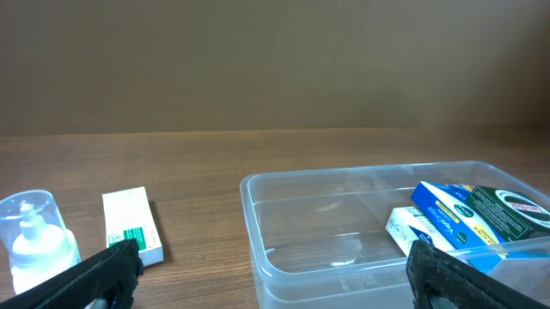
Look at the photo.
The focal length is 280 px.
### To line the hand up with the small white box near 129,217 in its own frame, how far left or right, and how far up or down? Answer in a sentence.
The gripper should go 16.9 centimetres left and 13.3 centimetres down.

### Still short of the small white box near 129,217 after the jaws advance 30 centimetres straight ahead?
No.

